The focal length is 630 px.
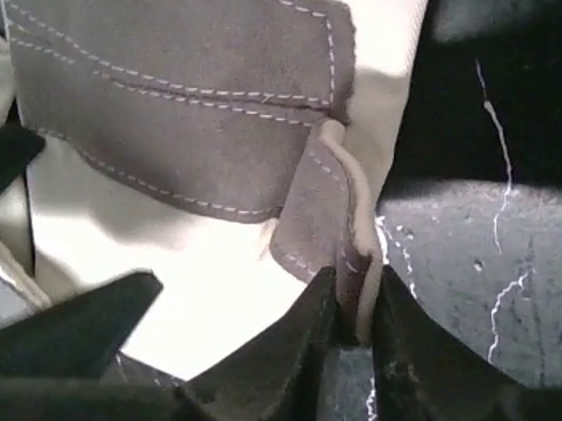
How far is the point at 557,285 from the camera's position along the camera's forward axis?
163mm

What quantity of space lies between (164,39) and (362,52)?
0.180 feet

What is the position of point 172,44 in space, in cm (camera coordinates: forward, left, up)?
(17.1, 2.8, 4.4)

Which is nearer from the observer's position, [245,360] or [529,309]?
[245,360]

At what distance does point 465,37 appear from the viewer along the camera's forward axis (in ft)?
0.466

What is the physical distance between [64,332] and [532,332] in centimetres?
12.6

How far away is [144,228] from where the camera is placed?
0.215 metres

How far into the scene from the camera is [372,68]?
0.153 m

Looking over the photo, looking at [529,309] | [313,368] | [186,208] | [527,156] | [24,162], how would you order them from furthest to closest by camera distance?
1. [24,162]
2. [186,208]
3. [529,309]
4. [527,156]
5. [313,368]

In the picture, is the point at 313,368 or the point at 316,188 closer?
the point at 313,368

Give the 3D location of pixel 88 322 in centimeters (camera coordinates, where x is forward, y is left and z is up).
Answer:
(16.6, 4.7, -2.8)

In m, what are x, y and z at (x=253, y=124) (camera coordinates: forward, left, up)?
(0.173, 0.007, 0.024)

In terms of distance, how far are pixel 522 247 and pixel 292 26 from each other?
3.29 inches

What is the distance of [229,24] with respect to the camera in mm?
162

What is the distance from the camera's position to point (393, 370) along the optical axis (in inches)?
3.33

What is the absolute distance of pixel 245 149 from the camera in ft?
0.582

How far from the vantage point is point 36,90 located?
0.702ft

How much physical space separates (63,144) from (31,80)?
23 mm

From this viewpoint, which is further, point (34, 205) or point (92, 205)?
point (34, 205)

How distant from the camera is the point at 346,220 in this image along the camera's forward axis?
146 mm

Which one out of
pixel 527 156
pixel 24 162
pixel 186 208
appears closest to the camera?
pixel 527 156

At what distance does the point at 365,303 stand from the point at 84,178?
0.127 m

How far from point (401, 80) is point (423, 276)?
0.206 ft
